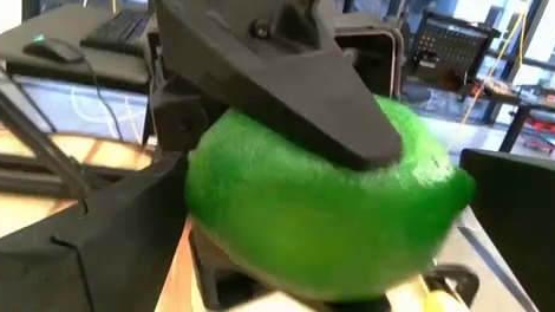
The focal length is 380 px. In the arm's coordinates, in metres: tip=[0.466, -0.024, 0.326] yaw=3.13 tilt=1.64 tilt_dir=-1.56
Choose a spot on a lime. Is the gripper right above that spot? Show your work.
Lime: pixel (320, 195)
Going straight down, the gripper lands at: (330, 164)
Offset right in the picture ~ -0.006 m
Offset up in the picture ~ -0.025 m
Picture right, in the arm's axes = (cos(yaw), sin(yaw)) = (cos(3.13), sin(3.13)) = (-1.000, 0.012)
Picture up, in the arm's axes = (-sin(yaw), cos(yaw)) = (-0.012, -1.000)
Move = offset right * picture right + offset up * picture up = -0.006 * (-1.000, 0.012) + (-0.025) * (-0.012, -1.000) = (0.006, 0.025) m
Goal = tip + move = (0.466, -0.024) + (0.006, 0.025) = (0.472, 0.001) m
Length of the move = sqrt(0.006**2 + 0.025**2) = 0.026 m
Lined up (within 0.02 m)? 0.026 >= 0.02, so no
